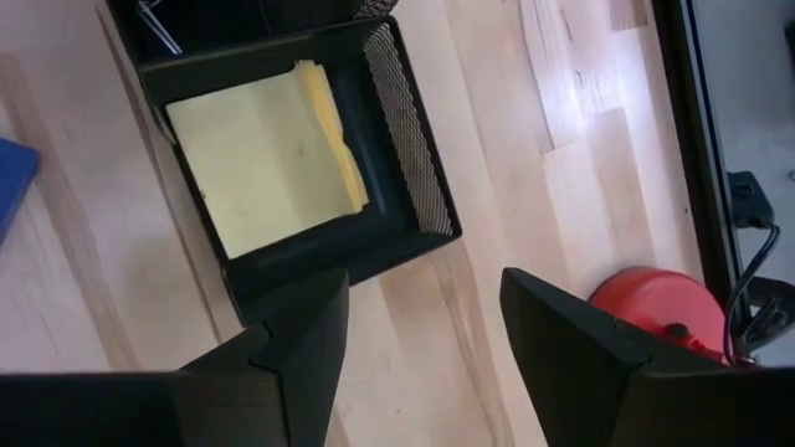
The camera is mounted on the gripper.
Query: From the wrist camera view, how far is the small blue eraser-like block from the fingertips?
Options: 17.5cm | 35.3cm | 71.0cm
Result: 17.5cm
